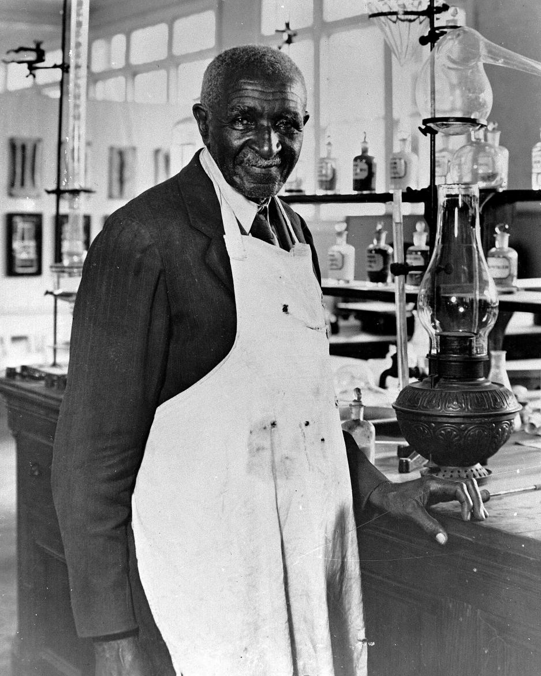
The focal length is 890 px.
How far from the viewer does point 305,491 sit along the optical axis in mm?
1313

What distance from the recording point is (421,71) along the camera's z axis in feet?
7.09

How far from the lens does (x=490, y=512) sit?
149 cm

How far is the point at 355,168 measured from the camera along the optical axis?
296cm

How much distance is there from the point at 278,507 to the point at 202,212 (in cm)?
44

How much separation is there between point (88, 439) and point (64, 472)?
0.06 m

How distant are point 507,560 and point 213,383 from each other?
0.55 meters

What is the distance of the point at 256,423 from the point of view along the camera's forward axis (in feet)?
4.16

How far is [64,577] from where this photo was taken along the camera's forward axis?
247 centimetres

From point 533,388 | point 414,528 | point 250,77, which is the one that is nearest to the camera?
point 250,77

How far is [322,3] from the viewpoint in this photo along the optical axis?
4365 millimetres

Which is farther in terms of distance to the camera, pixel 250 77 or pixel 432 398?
pixel 432 398

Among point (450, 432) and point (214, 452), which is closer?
point (214, 452)

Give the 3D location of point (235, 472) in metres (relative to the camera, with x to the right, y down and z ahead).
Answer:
(-0.05, 0.19, 1.26)

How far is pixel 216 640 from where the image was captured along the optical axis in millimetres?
1279

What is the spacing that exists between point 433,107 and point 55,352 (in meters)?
1.31

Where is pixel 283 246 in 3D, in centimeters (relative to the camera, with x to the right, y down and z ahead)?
(2, -14, 140)

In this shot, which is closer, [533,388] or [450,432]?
[450,432]

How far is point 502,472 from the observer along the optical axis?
1.76 metres

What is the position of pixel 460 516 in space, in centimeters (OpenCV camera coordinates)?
(31, 29, 145)

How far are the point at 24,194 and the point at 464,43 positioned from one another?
1173mm

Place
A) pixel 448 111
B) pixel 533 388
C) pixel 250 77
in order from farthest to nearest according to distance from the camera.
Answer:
1. pixel 533 388
2. pixel 448 111
3. pixel 250 77

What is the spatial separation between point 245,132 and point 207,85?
0.10 metres
